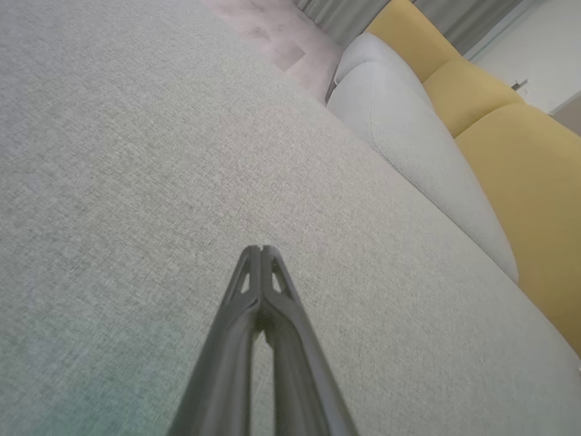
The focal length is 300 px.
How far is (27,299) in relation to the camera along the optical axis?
3.76 inches

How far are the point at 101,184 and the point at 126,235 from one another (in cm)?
2.9

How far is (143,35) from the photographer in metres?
0.224

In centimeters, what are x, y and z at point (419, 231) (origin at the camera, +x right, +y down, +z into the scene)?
(13.6, 1.4, 32.6)

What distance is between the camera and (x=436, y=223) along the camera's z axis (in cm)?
38.2

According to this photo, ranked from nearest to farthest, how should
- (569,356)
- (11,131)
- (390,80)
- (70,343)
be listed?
(70,343), (11,131), (569,356), (390,80)

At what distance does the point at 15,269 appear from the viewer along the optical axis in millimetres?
97

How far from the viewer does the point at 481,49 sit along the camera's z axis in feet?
9.654

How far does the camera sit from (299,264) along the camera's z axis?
0.603 feet

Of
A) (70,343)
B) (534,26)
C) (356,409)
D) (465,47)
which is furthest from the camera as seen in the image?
(465,47)

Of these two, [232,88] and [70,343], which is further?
[232,88]

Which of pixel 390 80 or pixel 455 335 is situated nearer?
pixel 455 335

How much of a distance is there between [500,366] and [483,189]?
1.069 metres

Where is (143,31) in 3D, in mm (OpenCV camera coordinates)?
(-119, -152, 229)

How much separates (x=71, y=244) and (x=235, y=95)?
0.187 m

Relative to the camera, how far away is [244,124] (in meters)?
0.232

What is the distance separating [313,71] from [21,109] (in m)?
2.123

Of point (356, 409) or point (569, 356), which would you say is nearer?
point (356, 409)

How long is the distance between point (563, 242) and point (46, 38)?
107.1cm

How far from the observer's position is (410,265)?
10.56 inches

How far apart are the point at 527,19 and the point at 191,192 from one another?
3503 millimetres

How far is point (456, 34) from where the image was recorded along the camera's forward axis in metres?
3.138

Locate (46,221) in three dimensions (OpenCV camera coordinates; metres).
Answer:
(-0.101, 0.001, 0.111)
